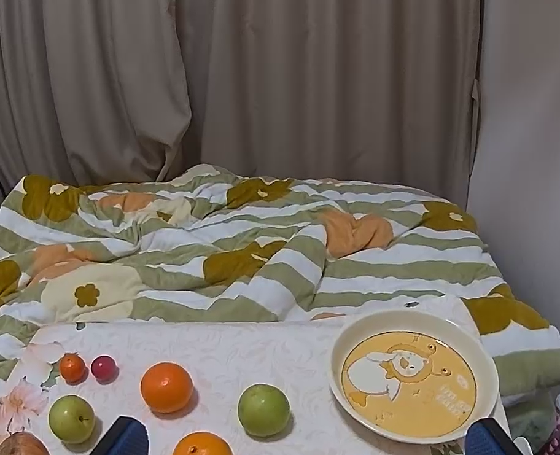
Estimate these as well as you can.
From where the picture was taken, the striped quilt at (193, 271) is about 89cm away.
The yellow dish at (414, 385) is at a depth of 38cm.
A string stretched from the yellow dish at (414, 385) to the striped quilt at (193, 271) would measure 63cm.
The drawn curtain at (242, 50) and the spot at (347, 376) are 131cm apart.
